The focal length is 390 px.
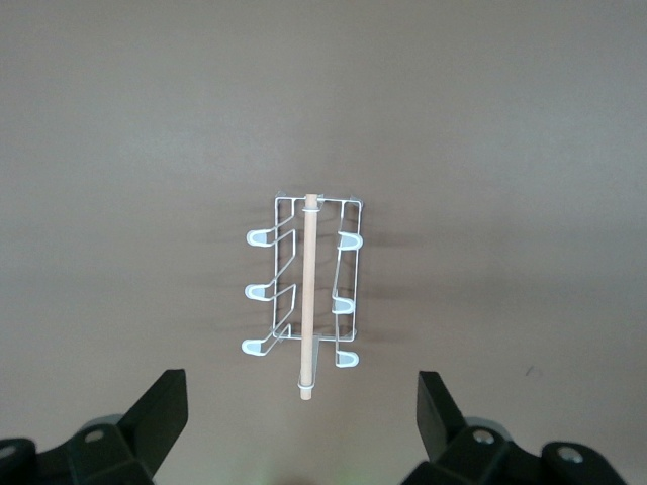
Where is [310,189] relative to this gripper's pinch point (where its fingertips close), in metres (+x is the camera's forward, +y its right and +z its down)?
(0.448, -0.014, -0.152)

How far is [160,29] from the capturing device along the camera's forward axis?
58.0 cm

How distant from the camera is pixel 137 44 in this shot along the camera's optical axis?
58.5 cm

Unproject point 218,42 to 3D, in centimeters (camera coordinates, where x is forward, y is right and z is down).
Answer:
(58.0, -16.1, -30.4)

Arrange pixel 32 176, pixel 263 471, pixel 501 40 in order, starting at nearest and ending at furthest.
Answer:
pixel 501 40, pixel 32 176, pixel 263 471

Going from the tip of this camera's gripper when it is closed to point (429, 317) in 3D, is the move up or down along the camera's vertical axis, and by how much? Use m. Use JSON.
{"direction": "down", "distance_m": 0.054}

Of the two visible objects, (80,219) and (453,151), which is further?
(80,219)

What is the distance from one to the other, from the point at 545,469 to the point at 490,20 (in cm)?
62.9

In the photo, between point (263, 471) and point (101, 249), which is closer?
point (101, 249)

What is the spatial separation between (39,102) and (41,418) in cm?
54.5

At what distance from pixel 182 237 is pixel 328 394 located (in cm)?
35.9

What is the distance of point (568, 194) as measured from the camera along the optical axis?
1.965 feet

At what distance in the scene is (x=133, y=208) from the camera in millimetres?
627

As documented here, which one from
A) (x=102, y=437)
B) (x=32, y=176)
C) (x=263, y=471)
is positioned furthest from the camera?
(x=263, y=471)

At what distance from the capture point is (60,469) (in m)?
0.10

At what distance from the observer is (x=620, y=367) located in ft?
2.11

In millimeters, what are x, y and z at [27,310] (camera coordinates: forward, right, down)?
(663, -510, 109)

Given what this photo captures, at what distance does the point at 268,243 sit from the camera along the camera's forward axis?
0.51 metres

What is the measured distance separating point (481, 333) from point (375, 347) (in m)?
0.17

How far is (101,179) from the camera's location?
62.1 centimetres

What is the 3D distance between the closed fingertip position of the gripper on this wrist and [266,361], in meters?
0.53

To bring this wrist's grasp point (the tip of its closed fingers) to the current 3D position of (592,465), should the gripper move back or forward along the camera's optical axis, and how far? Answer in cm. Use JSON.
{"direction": "back", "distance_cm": 7.2}

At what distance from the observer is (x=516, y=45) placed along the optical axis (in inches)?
22.28

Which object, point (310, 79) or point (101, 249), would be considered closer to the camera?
point (310, 79)

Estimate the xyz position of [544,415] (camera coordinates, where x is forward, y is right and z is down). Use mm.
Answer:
(663, 372, 289)

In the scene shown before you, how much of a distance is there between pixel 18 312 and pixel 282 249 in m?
0.47

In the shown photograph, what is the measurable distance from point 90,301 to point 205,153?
322 mm
